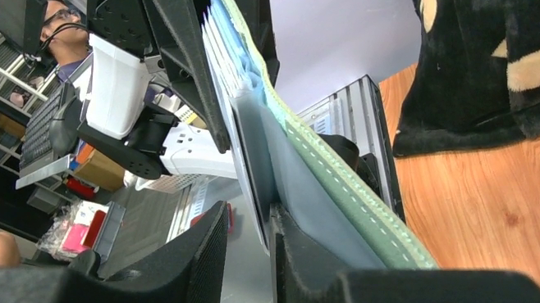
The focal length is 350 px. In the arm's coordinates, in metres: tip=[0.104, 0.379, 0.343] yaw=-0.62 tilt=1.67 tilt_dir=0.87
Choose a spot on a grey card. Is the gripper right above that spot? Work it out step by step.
Grey card: at (247, 151)
Going straight down, the gripper lands: below the picture
Gap right in the picture ≈ 0.026 m
Gap up in the picture ≈ -0.009 m (as if seen from straight overhead; perspective puts the point's pixel above the landing spot)
Picture right, in the arm's axes = (cos(yaw), sin(yaw)) = (cos(-0.62), sin(-0.62)) = (0.814, -0.581)
Picture up, in the arm's axes = (-sin(yaw), cos(yaw)) = (0.581, 0.814)
Move = gap right * picture right + gap up * picture up = 0.026 * (0.814, -0.581) + (-0.009) * (0.581, 0.814) = (0.016, -0.022) m
New position = tip + move = (0.104, 0.379) + (0.016, -0.022) = (0.120, 0.357) m
Distance to move = sqrt(0.016^2 + (-0.022)^2) = 0.027 m
Lined up (within 0.02 m)? 0.027 >= 0.02, so no
